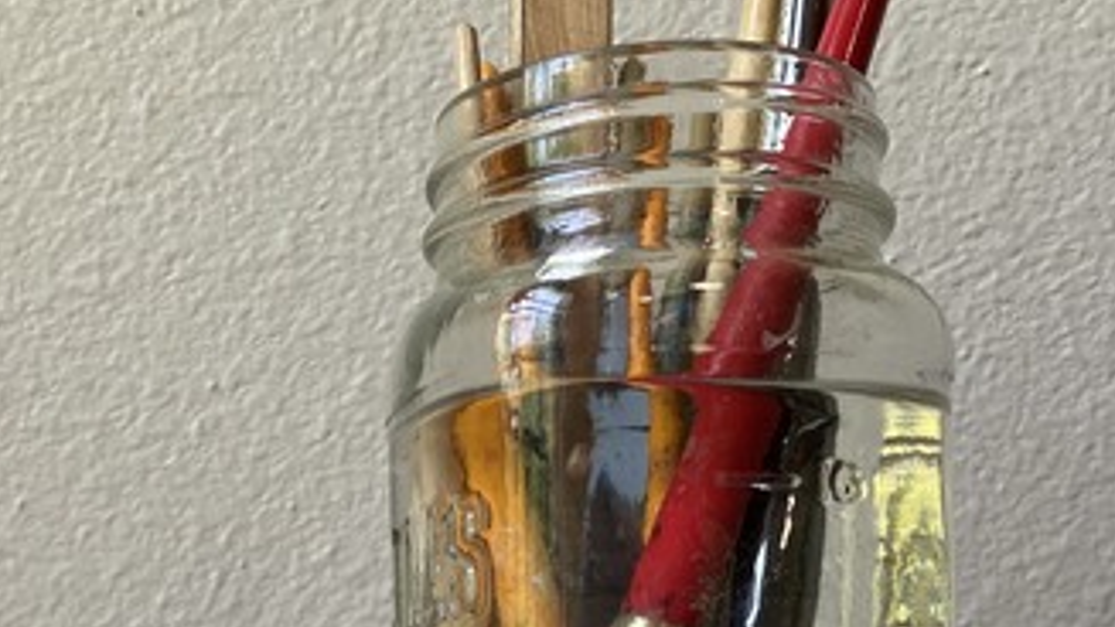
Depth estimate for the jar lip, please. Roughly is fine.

34 centimeters

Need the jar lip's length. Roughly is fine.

6 centimeters

